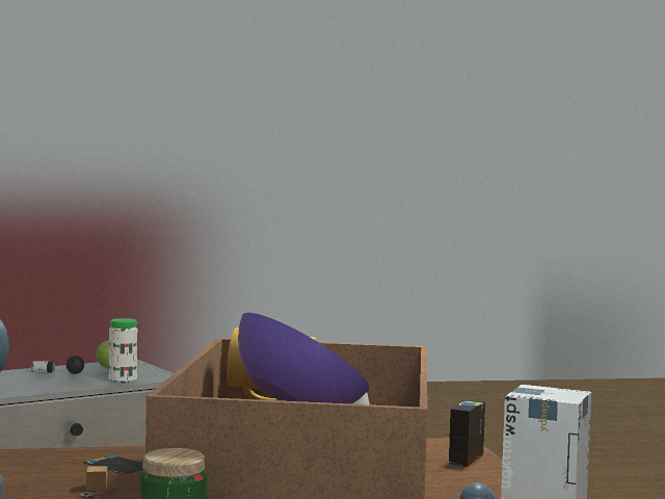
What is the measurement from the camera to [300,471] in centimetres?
113.9

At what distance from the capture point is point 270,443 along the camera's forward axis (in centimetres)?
113.9

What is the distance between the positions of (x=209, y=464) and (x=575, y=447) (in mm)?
382

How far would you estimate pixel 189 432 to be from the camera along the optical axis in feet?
3.761

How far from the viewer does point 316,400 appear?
1.268 metres

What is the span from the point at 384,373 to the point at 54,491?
1.560 feet

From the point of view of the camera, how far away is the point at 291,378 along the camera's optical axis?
4.102 ft

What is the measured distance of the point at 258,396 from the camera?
1.490 metres

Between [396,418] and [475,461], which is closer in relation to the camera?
[396,418]

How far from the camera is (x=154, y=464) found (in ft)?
3.546

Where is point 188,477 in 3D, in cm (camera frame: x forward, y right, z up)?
(108.5, -14.6, -23.1)

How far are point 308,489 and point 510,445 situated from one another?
8.67 inches

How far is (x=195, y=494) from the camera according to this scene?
1.088 m

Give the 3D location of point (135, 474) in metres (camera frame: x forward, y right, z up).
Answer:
(1.443, -0.266, -0.303)

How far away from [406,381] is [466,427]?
108 mm
